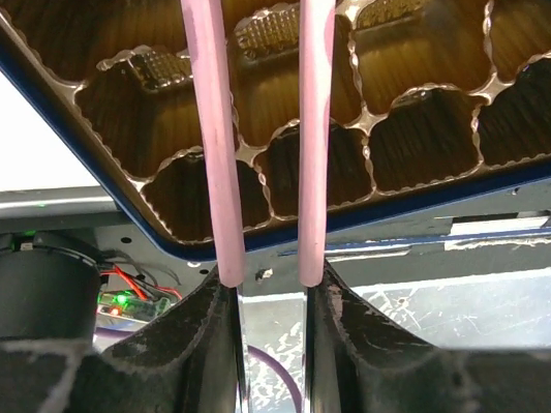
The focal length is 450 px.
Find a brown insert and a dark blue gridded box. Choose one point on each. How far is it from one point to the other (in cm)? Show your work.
Brown insert: at (423, 150), depth ≈ 18.9 cm
Dark blue gridded box: at (502, 47), depth ≈ 15.5 cm
Offset across the image ≈ 3.6 cm
Depth offset = 18.9 − 15.5 = 3.4 cm
Distance = √(offset across the image² + depth offset²) = √(3.6² + 3.4²) = 5.0 cm
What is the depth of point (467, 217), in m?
0.291
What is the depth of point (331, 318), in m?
0.089
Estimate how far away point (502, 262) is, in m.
0.336
